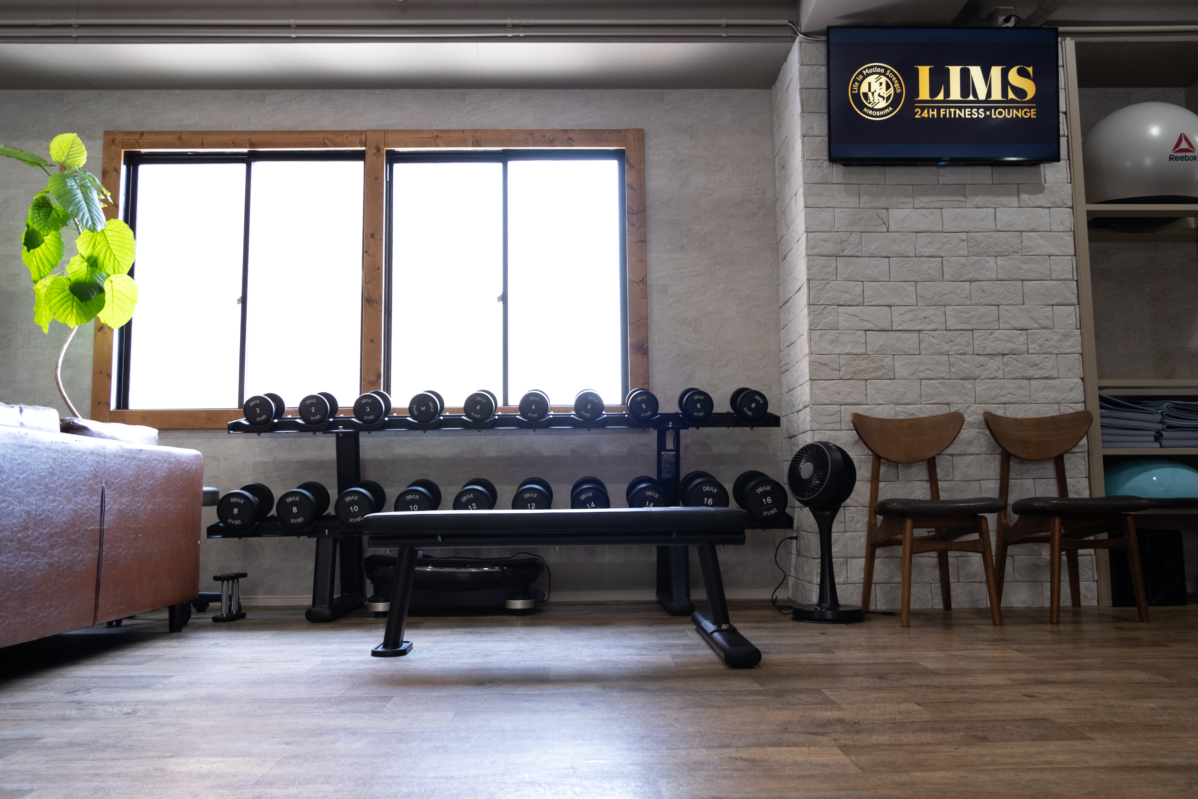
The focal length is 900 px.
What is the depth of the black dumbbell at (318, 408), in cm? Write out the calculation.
Endpoints: (298, 407), (338, 407)
True span: about 17.4 cm
Apparent span = 338 - 298 = 40 px
Distance = focal length * true span / apparent span = 900 * 17.4 / 40 = 391.5 cm
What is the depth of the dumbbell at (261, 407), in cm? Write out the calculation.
Endpoints: (243, 409), (285, 409)
True span: about 18.1 cm
Apparent span = 285 - 243 = 42 px
Distance = focal length * true span / apparent span = 900 * 18.1 / 42 = 387.9 cm
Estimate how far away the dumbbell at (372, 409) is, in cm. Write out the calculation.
Endpoints: (352, 407), (391, 407)
True span: about 16.8 cm
Apparent span = 391 - 352 = 39 px
Distance = focal length * true span / apparent span = 900 * 16.8 / 39 = 387.7 cm
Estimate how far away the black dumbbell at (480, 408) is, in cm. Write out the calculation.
Endpoints: (462, 407), (497, 406)
True span: about 14.9 cm
Apparent span = sqrt((497 - 462)^2 + (407 - 406)^2) = 35 px
Distance = focal length * true span / apparent span = 900 * 14.9 / 35 = 383.1 cm
